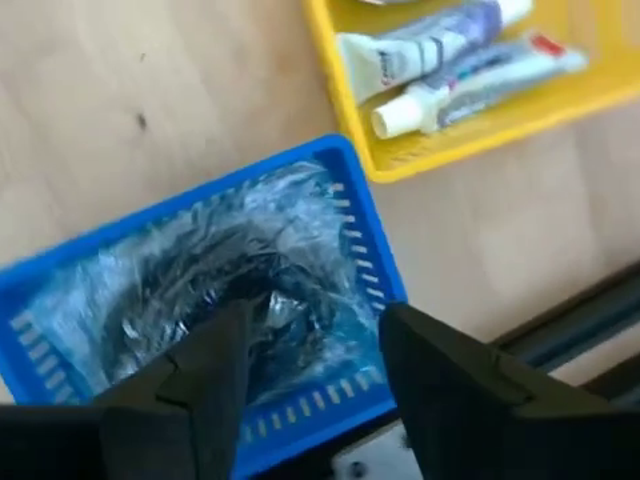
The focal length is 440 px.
The yellow tray seen at (635, 35) sits on which side of the fingers, left or right?
Compared with the jaws, the yellow tray seen at (635, 35) is off to the right.
After a 100 millimeters push forward along its pointing axis, is the end effector still shy of the blue tray seen at (294, 422)? (yes/no)
no
How far do the fingertips need to slide left or right to match up with the blue tray seen at (294, 422)?
The lateral offset of the blue tray seen at (294, 422) from the gripper fingertips is 1 millimeter to the left.
If we only count the gripper's forward direction, how far is the yellow tray seen at (635, 35) from the fingertips?
Only counting the approach direction, the yellow tray seen at (635, 35) is forward of the fingertip plane by 134 millimeters.
From what the wrist cam shows, up or down to be dead-on the blue tray seen at (294, 422)?
The gripper, to aim squarely at the blue tray seen at (294, 422), must move in the image down.
